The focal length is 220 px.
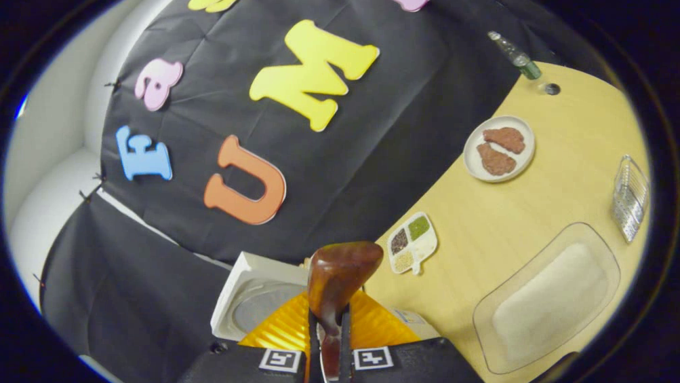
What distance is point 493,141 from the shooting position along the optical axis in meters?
0.451

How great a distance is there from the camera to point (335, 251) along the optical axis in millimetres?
84

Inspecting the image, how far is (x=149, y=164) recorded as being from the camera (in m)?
0.636

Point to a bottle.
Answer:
(517, 56)

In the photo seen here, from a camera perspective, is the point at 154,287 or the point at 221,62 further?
the point at 154,287

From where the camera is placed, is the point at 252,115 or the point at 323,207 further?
the point at 323,207

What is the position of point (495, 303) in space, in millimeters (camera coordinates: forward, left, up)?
(262, -287, -218)

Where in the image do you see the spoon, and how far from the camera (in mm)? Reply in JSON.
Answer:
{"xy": [338, 278], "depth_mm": 80}

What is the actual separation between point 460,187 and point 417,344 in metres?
0.550

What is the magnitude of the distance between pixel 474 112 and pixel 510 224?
1.485 ft

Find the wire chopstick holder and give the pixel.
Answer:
(628, 188)

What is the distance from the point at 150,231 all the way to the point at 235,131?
0.558 metres

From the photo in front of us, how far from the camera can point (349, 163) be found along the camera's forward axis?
2.250 feet

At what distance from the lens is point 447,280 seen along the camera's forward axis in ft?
1.310

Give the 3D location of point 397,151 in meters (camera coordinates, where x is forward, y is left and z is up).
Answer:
(0.659, -0.182, 0.142)

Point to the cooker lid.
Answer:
(252, 290)

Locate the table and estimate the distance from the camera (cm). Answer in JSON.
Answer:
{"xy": [500, 218], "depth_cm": 36.3}

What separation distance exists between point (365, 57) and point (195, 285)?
1.095m

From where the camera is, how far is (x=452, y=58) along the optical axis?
1.610ft

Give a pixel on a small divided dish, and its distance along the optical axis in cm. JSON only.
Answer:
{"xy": [411, 242], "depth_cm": 56.5}

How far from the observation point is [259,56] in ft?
1.746

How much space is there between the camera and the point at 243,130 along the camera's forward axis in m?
0.642

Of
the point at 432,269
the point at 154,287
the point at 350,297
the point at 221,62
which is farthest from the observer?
the point at 154,287
